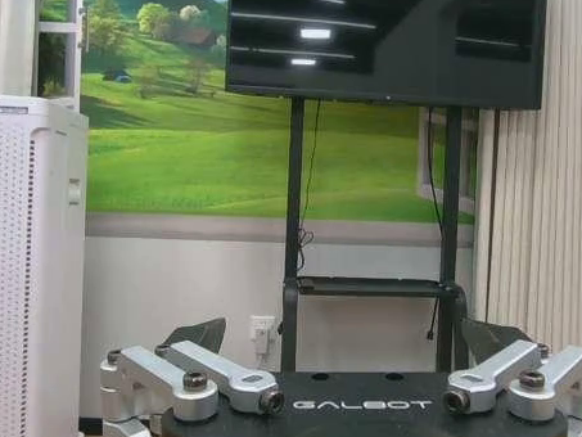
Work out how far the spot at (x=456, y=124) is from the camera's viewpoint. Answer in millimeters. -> 1599 millimeters
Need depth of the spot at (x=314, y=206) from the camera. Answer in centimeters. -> 173.4 centimeters
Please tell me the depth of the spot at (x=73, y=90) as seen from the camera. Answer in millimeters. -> 1727 millimeters
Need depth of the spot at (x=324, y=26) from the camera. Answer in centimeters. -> 145.4 centimeters
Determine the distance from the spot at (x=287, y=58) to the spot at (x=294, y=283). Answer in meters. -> 0.670 meters
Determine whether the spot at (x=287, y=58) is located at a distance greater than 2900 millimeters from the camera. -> no
